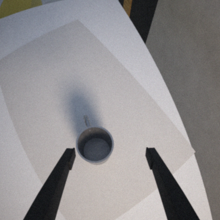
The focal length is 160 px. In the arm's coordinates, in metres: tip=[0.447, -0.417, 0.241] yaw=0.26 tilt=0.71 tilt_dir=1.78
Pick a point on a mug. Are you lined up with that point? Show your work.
Mug: at (94, 143)
Spot straight below the gripper: (106, 163)
Offset right in the image ≈ -0.027 m
Offset up in the image ≈ 0.044 m
Image right, in the arm's axes = (cos(yaw), sin(yaw)) = (cos(0.26), sin(0.26)) = (0.966, 0.257)
Image up, in the arm's axes = (-sin(yaw), cos(yaw)) = (-0.257, 0.966)
Move = offset right × image right + offset up × image up = -0.027 × (0.966, 0.257) + 0.044 × (-0.257, 0.966) = (-0.037, 0.036) m
Target = tip + move = (0.447, -0.417) + (-0.037, 0.036) = (0.410, -0.381) m
Length of the move = √((-0.037)² + 0.036²) = 0.052 m
Lined up (within 0.02 m)? 0.052 ≥ 0.02, so no
